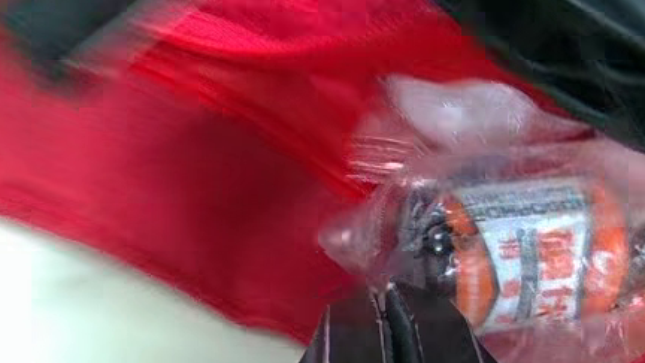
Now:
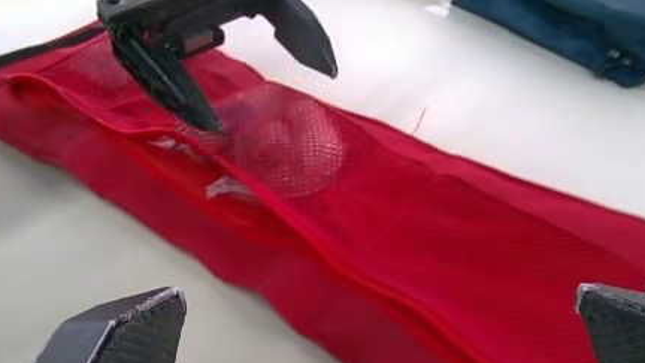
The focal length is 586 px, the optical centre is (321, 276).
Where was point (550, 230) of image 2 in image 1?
out of view
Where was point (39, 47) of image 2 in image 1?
out of view
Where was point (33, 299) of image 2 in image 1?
out of view
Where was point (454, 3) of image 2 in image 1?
out of view
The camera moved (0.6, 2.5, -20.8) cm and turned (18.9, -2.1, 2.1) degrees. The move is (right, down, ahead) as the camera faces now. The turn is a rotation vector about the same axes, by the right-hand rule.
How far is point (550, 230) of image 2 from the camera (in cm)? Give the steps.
In image 1: out of view, so can't triangulate
Estimated depth ≈ 34.9 cm
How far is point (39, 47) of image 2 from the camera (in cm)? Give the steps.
In image 1: out of view, so can't triangulate
Estimated depth ≈ 44.9 cm
